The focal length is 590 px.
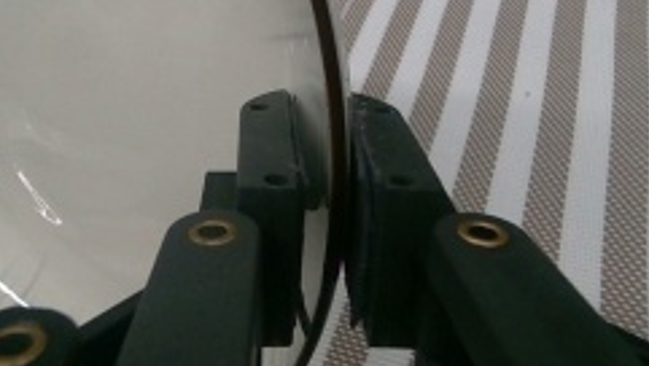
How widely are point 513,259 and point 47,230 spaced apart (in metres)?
0.15

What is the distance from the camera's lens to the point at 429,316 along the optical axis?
0.08 meters

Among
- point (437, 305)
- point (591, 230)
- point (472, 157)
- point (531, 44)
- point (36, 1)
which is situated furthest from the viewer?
point (531, 44)

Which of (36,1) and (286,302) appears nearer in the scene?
(286,302)

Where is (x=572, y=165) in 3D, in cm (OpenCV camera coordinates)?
(7.9, -0.6, 19.7)

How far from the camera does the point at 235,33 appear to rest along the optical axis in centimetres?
11.5

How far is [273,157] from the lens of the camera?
8.4 centimetres

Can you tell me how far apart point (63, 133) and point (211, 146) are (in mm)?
58

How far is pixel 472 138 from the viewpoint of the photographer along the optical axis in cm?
21.1

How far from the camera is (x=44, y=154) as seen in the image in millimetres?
168

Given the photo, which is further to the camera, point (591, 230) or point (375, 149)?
point (591, 230)

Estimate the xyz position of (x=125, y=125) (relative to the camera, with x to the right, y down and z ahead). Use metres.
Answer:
(-0.054, -0.016, 0.153)

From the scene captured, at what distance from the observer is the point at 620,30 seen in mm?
232

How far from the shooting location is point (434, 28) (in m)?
0.25

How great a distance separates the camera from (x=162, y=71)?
0.449ft

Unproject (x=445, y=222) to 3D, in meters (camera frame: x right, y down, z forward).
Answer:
(0.015, 0.005, 0.074)

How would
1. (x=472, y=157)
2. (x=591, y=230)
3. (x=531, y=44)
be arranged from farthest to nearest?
1. (x=531, y=44)
2. (x=472, y=157)
3. (x=591, y=230)

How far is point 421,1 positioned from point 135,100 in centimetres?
16.2

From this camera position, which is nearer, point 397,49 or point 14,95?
point 14,95

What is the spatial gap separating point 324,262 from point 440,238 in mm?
23

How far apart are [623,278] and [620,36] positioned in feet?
0.35

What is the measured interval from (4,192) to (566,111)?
190 mm

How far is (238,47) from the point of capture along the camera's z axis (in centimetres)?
11.7
